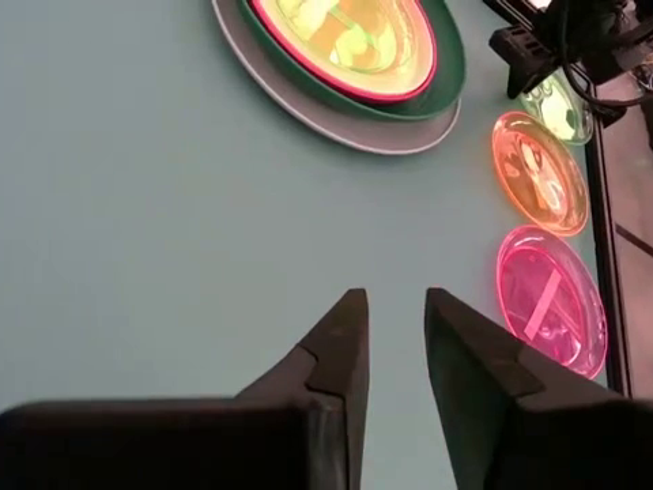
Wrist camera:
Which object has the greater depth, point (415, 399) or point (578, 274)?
point (578, 274)
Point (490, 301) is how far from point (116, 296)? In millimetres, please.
298 mm
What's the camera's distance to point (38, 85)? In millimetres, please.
272 mm
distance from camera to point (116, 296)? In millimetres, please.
248 mm
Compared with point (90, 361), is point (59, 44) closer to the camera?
nope
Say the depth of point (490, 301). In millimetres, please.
389 mm
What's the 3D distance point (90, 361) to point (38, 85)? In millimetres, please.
168 mm
